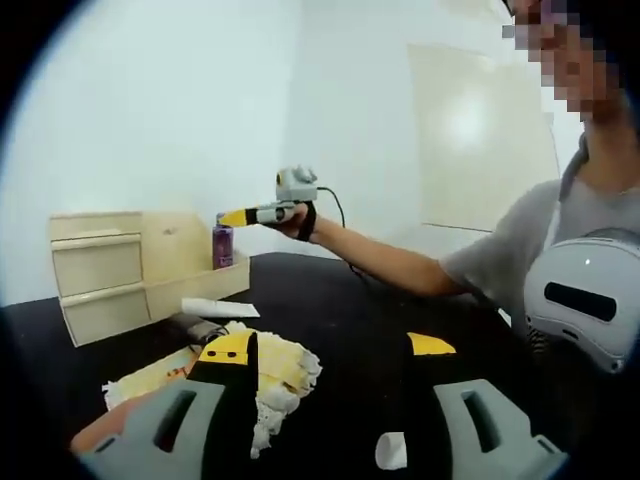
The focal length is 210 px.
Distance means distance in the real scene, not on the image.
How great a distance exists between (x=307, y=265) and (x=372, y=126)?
527 mm

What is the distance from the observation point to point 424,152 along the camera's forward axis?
1.983ft

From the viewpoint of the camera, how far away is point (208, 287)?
0.970 feet

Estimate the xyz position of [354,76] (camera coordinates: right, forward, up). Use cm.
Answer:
(12.1, 65.8, 65.6)

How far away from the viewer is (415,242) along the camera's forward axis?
0.64m

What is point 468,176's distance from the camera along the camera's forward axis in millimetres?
555

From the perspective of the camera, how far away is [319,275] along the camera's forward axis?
0.53 m

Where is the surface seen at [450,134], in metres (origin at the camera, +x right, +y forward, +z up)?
(0.429, 0.561, 0.358)

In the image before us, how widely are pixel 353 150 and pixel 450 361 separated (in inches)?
28.64

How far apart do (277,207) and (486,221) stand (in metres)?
0.64

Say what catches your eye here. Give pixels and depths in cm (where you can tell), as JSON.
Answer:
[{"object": "white tube", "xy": [218, 307], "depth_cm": 25.9}, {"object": "grey shirt", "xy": [520, 255]}, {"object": "yellow cloth", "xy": [275, 365], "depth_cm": 15.3}, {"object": "black table", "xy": [350, 300], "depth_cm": 37.4}, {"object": "dark bottle", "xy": [196, 327], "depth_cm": 14.2}, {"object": "pale wooden cabinet", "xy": [98, 272]}]

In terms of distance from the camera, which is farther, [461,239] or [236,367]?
[461,239]

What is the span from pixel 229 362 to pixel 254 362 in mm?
20

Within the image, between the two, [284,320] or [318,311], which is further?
[318,311]

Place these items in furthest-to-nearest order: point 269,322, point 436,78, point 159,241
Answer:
point 436,78, point 159,241, point 269,322

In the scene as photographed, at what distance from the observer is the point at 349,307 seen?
0.34m

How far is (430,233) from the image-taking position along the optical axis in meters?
0.62

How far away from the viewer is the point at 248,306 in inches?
11.93
